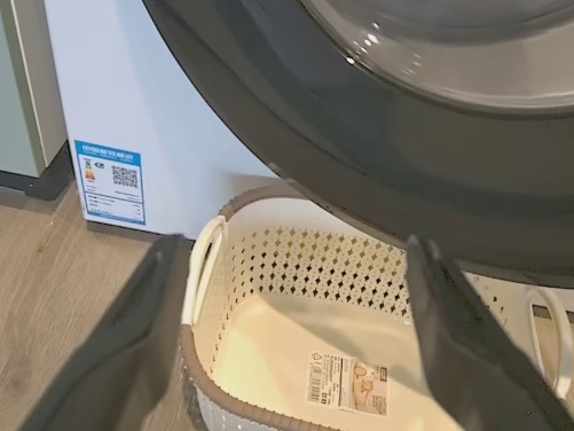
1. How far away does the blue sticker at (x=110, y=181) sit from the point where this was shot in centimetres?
57.6
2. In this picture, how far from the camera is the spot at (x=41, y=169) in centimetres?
59.1
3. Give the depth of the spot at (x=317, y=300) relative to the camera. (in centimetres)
60.5
